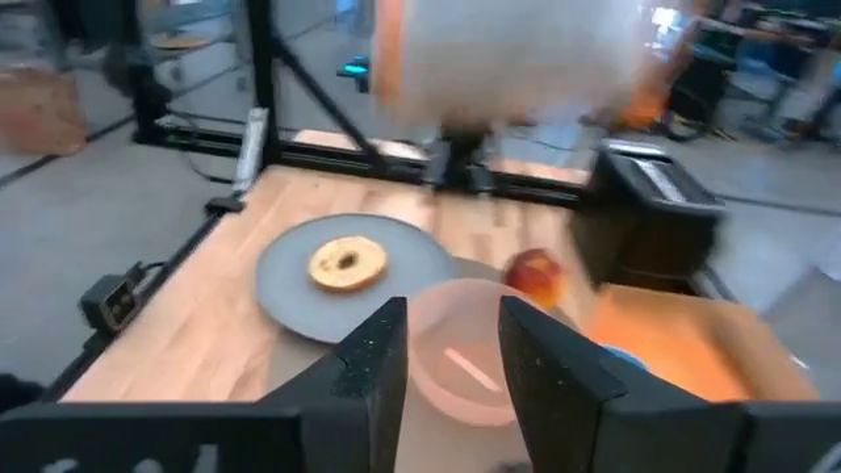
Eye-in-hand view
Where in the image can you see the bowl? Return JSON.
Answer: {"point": [452, 361]}
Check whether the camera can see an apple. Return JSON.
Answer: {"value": true}
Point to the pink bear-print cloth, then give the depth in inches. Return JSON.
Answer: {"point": null, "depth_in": null}
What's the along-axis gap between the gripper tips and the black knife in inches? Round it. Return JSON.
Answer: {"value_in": null}
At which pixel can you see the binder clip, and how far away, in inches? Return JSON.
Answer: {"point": null, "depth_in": null}
